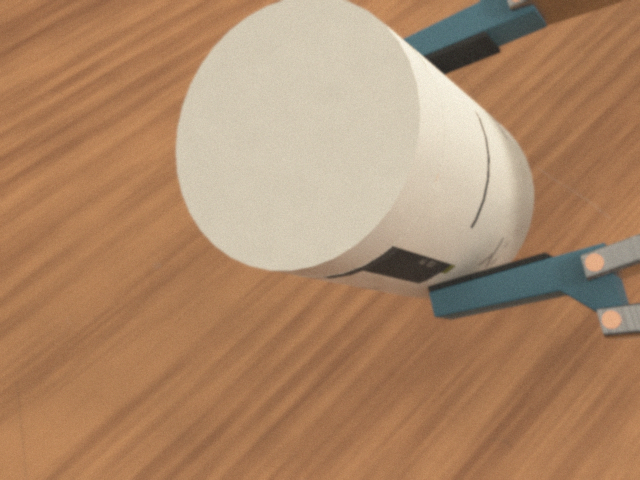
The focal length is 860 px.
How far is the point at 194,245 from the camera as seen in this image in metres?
0.453

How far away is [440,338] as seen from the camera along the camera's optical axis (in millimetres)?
422

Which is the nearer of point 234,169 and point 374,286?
point 234,169

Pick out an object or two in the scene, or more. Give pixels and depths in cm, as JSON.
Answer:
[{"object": "bottle", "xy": [346, 155], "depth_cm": 18.9}]

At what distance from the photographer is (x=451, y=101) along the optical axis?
0.206 meters

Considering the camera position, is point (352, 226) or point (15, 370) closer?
point (352, 226)

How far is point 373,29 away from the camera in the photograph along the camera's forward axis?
0.190 m

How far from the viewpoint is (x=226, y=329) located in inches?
16.64

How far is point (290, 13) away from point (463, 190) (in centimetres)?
5.9

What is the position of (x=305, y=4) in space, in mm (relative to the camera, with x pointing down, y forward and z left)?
(-55, 200, 3)

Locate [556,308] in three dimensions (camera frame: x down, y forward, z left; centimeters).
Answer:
(3.4, 43.3, -11.9)

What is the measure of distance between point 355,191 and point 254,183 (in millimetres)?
26

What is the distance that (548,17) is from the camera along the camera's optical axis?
0.815 feet

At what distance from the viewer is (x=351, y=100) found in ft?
0.625

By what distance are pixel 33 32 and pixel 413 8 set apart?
24.8 centimetres

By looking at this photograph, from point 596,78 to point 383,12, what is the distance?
14.4 centimetres

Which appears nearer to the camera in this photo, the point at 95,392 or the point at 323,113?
the point at 323,113

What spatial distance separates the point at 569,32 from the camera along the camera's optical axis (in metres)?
0.562
